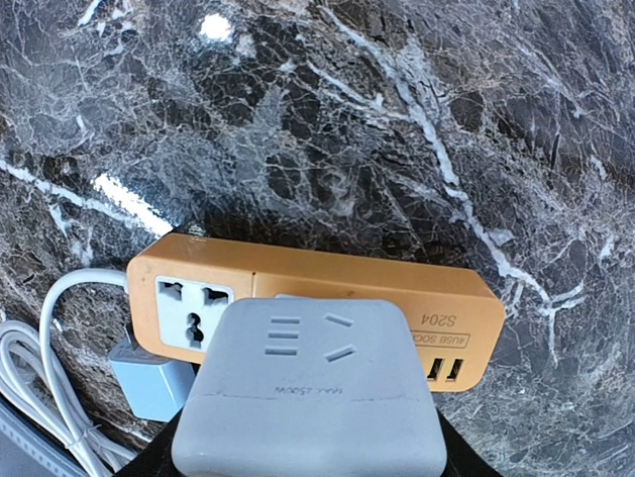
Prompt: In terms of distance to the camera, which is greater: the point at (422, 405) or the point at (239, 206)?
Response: My answer is the point at (239, 206).

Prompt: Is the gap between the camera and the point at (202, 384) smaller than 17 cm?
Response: yes

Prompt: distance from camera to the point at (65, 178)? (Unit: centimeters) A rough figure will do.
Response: Somewhere near 15 cm.

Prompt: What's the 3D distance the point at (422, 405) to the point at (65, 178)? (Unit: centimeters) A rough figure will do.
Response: It comes to 19 cm.

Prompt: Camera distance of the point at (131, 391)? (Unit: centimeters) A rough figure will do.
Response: Roughly 16 cm.

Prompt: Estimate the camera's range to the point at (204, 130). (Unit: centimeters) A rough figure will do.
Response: Close to 14 cm.

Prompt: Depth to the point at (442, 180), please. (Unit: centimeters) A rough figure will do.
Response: The camera is 14 cm from the point at (442, 180).

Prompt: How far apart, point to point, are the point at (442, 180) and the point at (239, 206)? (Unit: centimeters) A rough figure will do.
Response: Approximately 9 cm.

